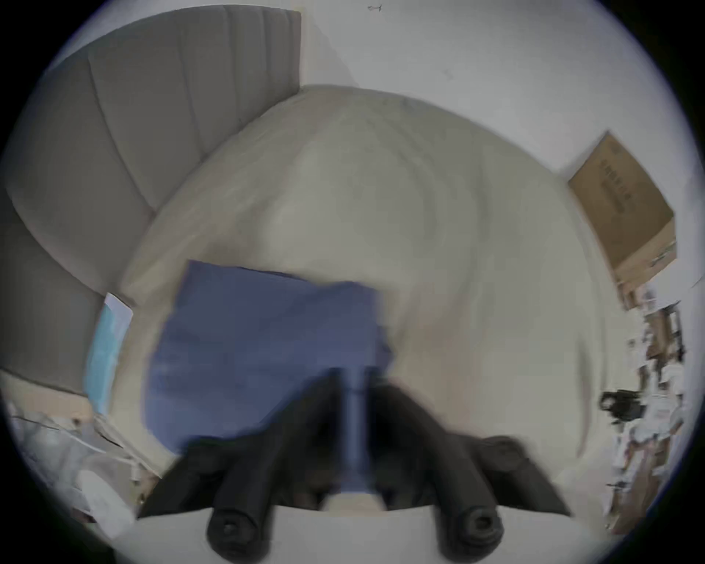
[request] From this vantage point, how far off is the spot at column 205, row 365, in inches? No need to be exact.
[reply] 6 inches
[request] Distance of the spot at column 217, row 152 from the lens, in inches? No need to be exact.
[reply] 13 inches
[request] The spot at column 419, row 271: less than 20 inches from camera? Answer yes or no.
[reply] Yes
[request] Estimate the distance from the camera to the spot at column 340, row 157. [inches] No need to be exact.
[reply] 13 inches
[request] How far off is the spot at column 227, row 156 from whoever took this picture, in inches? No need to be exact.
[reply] 12 inches
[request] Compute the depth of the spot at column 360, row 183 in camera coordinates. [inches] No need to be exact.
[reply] 12 inches
